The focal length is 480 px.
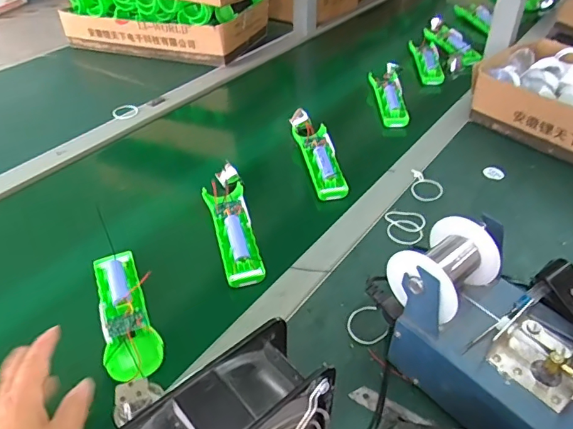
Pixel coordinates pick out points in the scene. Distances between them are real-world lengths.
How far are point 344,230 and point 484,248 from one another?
0.202m

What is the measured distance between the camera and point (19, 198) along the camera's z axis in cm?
108.5

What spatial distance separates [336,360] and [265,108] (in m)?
0.830

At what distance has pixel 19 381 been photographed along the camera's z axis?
0.325 meters

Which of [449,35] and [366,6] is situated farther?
[366,6]

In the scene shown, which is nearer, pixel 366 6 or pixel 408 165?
pixel 408 165

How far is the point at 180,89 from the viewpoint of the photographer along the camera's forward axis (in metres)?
0.885

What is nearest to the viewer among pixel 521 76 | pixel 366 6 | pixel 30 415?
pixel 30 415

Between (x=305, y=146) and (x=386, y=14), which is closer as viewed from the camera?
(x=305, y=146)

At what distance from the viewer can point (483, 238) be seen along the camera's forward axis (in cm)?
39.0

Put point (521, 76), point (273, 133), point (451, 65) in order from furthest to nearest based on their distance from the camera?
point (273, 133)
point (451, 65)
point (521, 76)

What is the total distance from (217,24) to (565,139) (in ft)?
2.165

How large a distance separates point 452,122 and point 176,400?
657 mm

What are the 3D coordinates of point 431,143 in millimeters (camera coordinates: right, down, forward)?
(220, -108, 719)

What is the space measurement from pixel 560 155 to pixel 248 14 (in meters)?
0.675

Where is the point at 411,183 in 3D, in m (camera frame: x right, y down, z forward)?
(0.177, -0.044, 0.671)

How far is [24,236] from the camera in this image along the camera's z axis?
3.433 feet

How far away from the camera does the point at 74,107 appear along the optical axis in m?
1.086

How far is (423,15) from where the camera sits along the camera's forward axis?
1652 millimetres

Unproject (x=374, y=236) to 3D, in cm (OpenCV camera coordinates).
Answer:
(10.9, 2.8, 59.0)

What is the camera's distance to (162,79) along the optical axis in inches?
41.65

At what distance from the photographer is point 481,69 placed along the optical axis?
751mm

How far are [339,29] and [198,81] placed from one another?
55.1 cm
